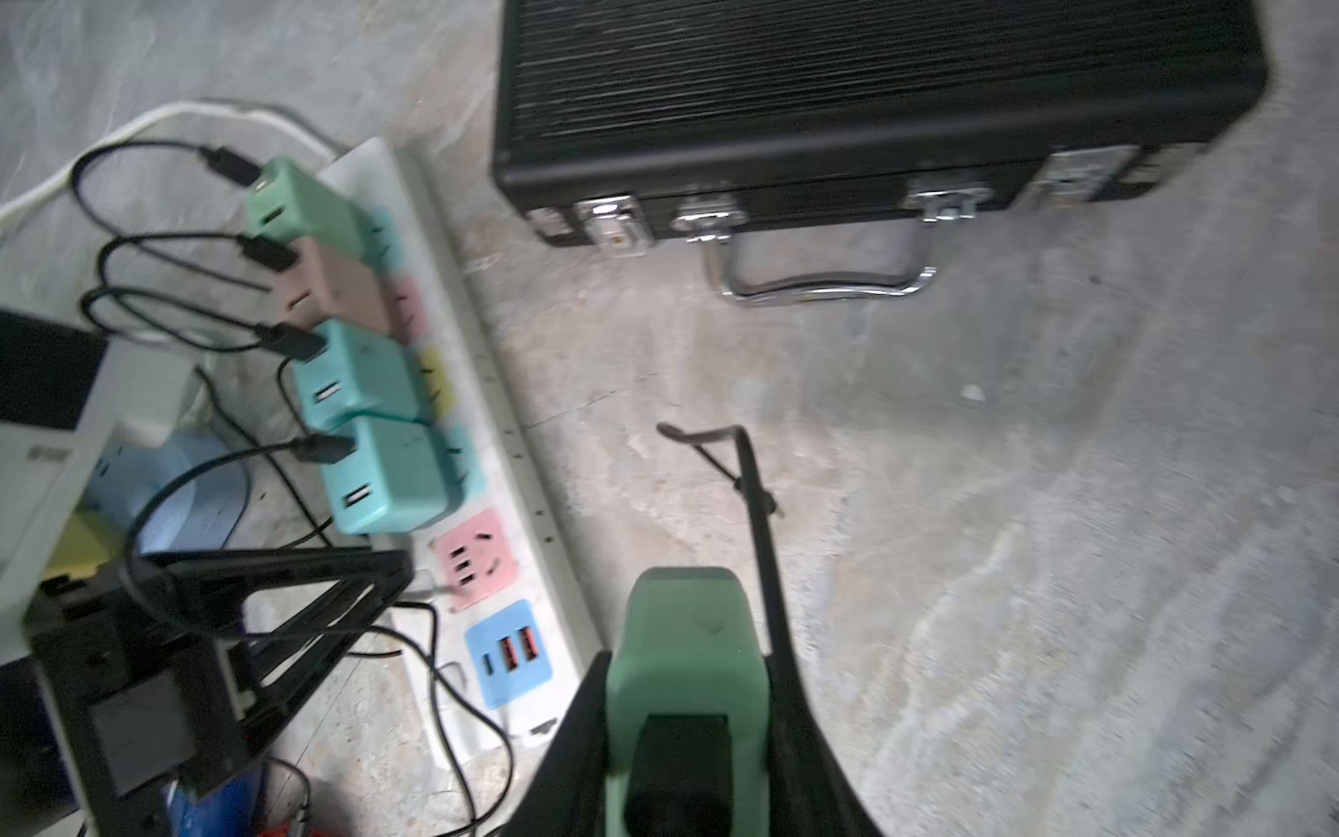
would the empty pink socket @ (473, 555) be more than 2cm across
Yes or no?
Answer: yes
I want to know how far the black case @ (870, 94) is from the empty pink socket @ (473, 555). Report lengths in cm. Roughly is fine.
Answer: 25cm
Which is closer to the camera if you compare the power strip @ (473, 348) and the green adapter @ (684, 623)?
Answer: the green adapter
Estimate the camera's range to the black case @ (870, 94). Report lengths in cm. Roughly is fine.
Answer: 19cm
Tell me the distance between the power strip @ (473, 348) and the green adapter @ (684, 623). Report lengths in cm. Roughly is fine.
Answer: 20cm
